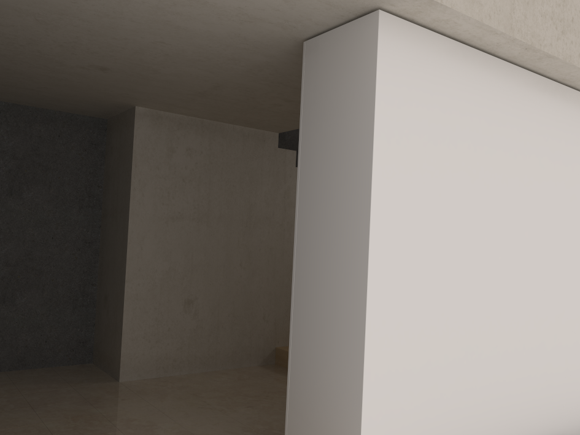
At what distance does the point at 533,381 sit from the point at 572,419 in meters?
0.62

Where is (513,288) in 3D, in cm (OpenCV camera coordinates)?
(136, 43, 331)

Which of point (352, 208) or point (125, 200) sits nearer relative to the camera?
point (352, 208)

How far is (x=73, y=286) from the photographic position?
542 cm

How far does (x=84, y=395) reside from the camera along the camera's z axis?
4450mm

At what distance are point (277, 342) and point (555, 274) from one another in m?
3.14

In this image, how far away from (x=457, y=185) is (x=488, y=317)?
812 mm

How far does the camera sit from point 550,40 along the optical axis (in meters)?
3.16

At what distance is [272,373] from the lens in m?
5.47

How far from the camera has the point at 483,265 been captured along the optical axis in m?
3.13

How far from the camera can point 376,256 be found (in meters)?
2.62

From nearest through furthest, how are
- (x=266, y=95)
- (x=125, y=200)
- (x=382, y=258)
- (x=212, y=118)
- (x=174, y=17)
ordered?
1. (x=382, y=258)
2. (x=174, y=17)
3. (x=266, y=95)
4. (x=125, y=200)
5. (x=212, y=118)

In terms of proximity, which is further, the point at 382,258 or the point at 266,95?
the point at 266,95

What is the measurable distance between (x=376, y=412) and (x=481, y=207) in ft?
4.30

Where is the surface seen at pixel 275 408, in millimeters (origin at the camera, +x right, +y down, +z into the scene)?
(-117, 1521, 4325)

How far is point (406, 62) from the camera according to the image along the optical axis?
9.02 ft

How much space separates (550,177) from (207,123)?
3.20 metres

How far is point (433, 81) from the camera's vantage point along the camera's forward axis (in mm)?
2872

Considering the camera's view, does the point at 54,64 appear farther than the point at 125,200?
No

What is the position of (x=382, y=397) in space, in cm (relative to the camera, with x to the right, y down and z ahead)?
(45, 88, 264)

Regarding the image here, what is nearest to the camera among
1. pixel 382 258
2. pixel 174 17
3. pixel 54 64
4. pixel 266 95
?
pixel 382 258

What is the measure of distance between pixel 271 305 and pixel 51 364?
7.36 ft

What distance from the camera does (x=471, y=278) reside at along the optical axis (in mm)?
3062
